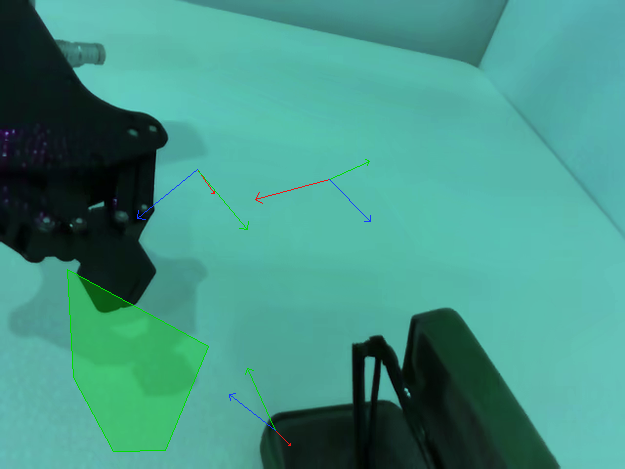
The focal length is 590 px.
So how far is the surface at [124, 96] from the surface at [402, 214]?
9.0 inches
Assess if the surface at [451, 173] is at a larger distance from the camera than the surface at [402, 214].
Yes
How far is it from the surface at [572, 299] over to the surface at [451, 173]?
5.9 inches
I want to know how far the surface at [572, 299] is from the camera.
16.7 inches
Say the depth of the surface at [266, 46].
23.8 inches
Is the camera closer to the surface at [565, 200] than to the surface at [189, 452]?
No
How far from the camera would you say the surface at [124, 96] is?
17.8 inches
